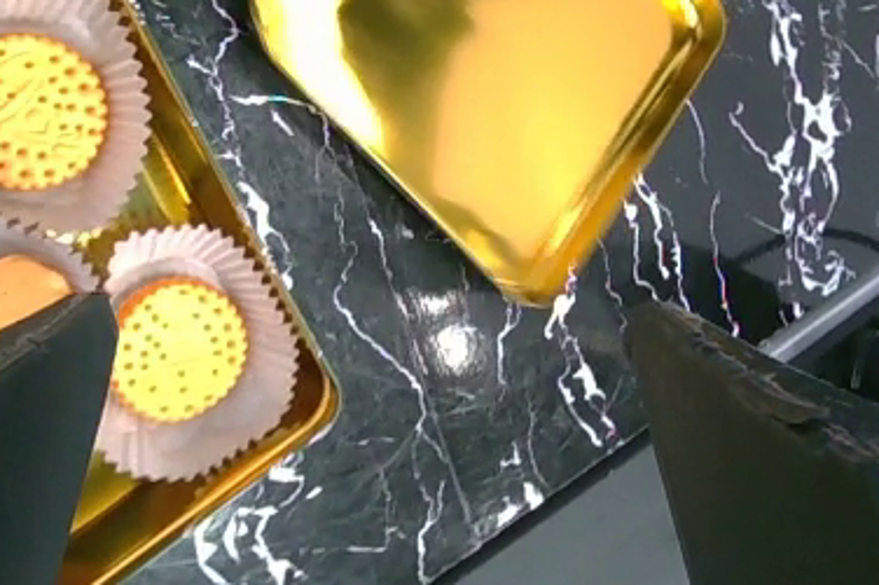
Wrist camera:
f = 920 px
Q: To get to the yellow tray at (508,31) in this view, which way must the orange cookie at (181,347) slide, left or right?
A: right
Q: To get the orange cookie to the yellow tray at (508,31), which way does it have to go in the frame: down or up?
A: up
